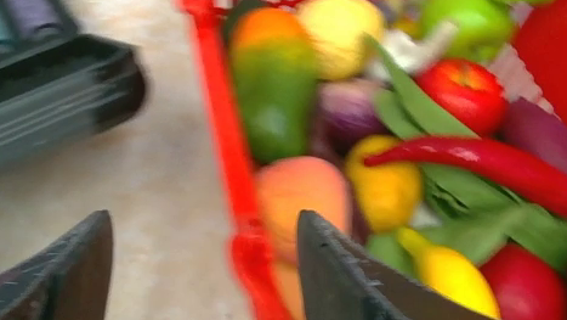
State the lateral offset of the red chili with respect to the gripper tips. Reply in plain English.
Estimate: 0.196 meters to the right.

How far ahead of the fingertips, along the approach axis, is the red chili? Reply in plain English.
0.137 meters from the fingertips.

